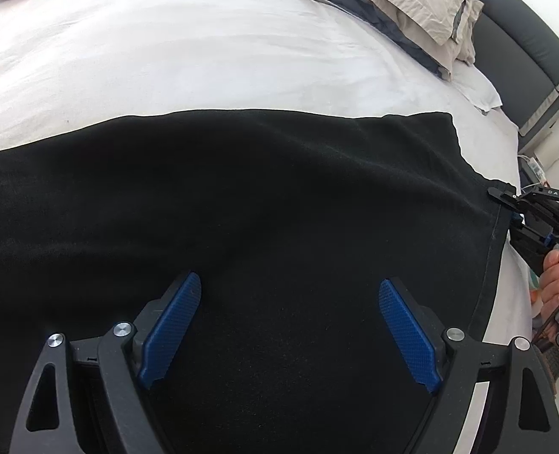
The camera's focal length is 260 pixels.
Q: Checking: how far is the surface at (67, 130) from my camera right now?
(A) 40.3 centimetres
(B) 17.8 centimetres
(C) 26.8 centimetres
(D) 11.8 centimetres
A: D
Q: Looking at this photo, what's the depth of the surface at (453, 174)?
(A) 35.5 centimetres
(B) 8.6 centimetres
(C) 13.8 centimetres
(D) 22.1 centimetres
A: D
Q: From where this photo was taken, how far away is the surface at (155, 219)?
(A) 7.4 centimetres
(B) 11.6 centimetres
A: B
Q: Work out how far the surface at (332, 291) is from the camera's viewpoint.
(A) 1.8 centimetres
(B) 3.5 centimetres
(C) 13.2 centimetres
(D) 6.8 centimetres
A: C
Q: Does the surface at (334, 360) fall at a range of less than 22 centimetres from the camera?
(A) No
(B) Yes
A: B
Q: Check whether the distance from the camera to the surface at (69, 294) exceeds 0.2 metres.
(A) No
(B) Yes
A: A
